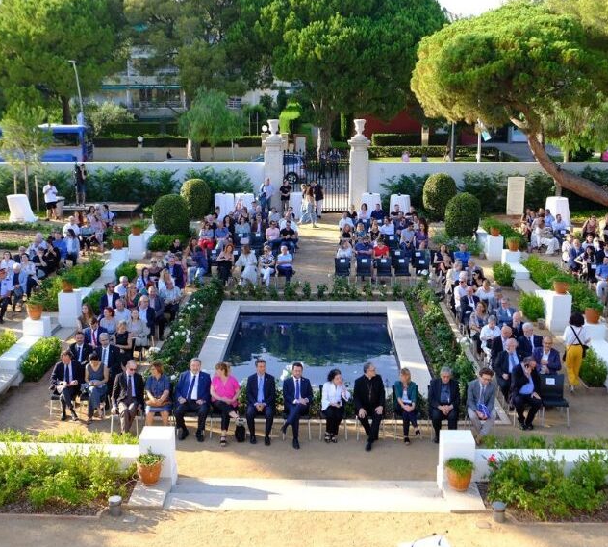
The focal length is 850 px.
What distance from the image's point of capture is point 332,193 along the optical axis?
27.9 m

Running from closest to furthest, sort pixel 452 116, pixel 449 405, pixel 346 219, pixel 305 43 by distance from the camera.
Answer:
pixel 449 405 < pixel 346 219 < pixel 452 116 < pixel 305 43

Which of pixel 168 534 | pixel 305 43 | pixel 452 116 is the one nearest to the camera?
pixel 168 534

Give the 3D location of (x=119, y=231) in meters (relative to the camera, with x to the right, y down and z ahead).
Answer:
(-4.99, -1.15, 23.05)

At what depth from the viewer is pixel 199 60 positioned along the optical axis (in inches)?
1604

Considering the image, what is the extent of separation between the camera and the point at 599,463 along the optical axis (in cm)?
880

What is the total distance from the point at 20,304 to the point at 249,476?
348 inches

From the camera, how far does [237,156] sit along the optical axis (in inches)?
1837

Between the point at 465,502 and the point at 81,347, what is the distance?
583 centimetres

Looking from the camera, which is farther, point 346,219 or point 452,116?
point 452,116

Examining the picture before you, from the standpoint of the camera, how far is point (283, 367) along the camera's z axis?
13.9 m

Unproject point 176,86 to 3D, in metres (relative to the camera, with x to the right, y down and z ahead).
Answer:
(-7.70, -11.34, 51.18)

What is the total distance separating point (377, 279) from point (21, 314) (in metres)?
7.17

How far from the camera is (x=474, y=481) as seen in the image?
916cm

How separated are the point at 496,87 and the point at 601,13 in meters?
3.61

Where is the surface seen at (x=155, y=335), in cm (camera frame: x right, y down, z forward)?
(-252, 106, 1443)

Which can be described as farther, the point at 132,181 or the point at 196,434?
the point at 132,181

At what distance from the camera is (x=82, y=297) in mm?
15532

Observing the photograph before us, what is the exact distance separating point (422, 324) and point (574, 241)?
6020 millimetres

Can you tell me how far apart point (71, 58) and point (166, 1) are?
549 centimetres

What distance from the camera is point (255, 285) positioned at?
1757cm

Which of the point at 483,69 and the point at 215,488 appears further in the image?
the point at 483,69

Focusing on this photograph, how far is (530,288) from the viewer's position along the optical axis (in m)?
17.4
